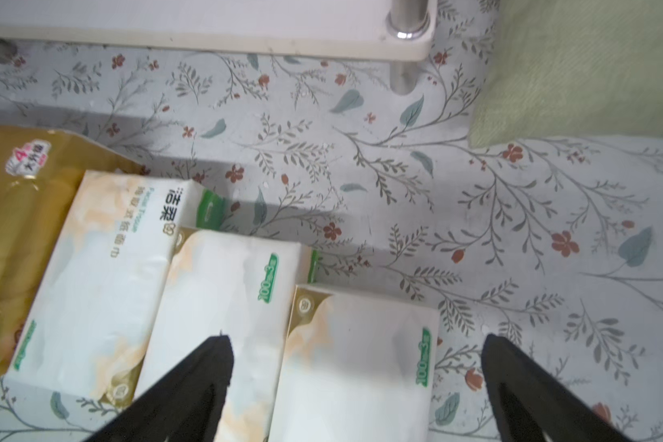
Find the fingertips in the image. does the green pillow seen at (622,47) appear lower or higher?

The green pillow seen at (622,47) is higher in the image.

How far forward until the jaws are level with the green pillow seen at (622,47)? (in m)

Around 0.091 m forward.

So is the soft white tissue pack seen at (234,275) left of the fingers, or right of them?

Left!

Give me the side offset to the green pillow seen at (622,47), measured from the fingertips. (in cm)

Best guess: 13.1 cm to the right.

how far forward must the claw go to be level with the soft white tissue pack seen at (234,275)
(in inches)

Around 2.7 in forward.

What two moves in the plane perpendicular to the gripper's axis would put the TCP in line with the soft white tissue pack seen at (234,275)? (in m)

Go 0.077 m to the left and 0.028 m down.

